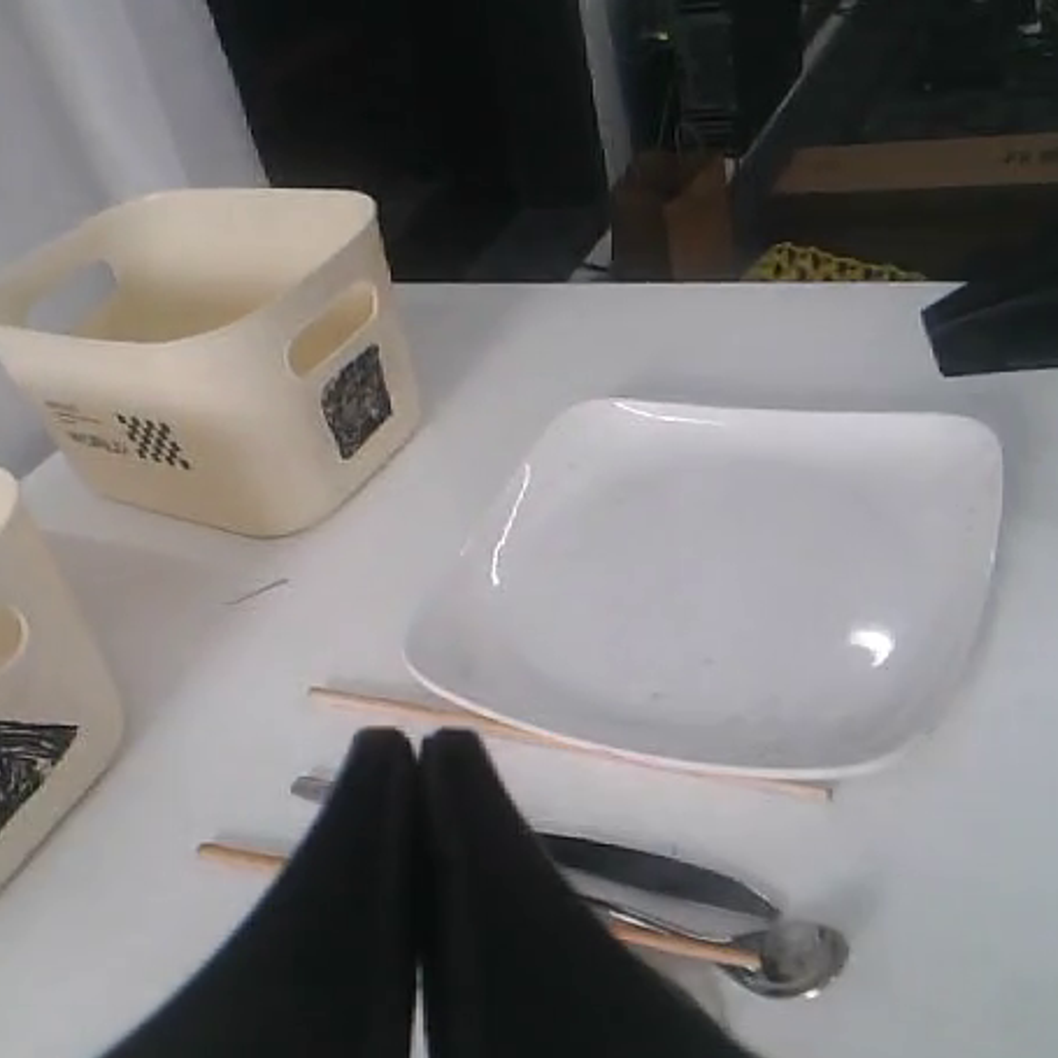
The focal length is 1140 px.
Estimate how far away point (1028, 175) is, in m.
2.357
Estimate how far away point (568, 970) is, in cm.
7.4
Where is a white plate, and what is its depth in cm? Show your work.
Pixel: (696, 587)
Endpoints: (446, 577), (985, 602)
Apparent size = √((985 − 446)² + (602 − 577)²) = 540 px
True size ≈ 23.7 cm
Depth = focal length × true size / apparent size = 1140 × 23.7 / 540 = 50.0 cm
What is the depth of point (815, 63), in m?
3.201
